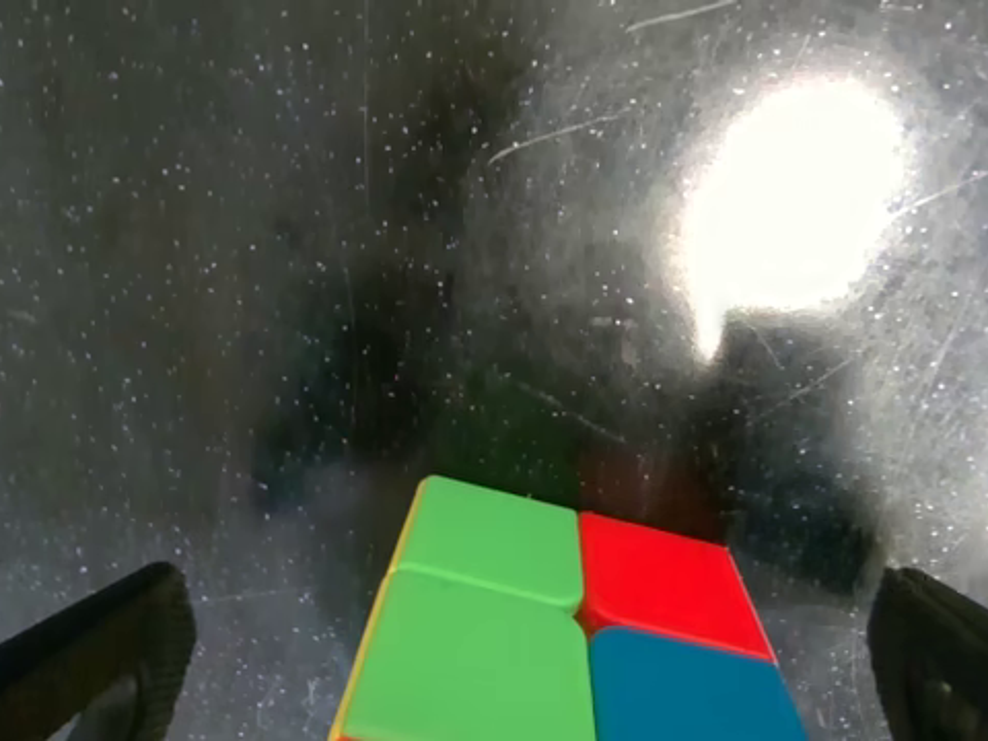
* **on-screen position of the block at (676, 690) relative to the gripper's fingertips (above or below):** below
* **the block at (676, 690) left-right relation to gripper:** right
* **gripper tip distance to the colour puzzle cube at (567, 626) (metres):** 0.019
